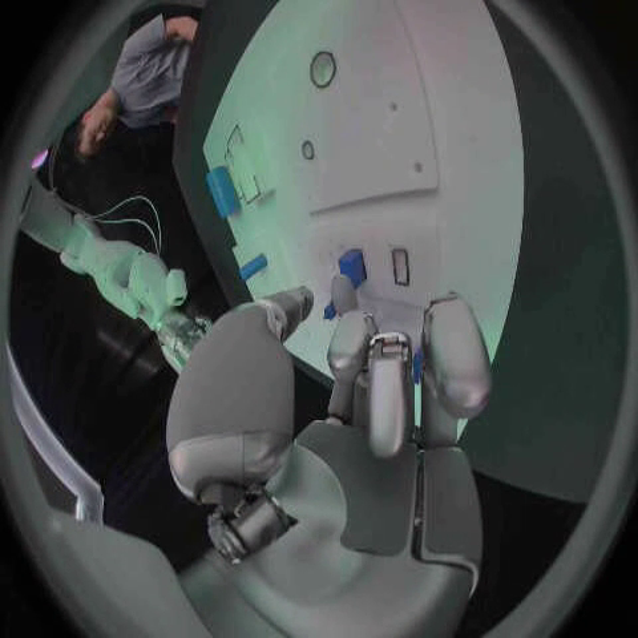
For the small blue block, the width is 0.027 m.
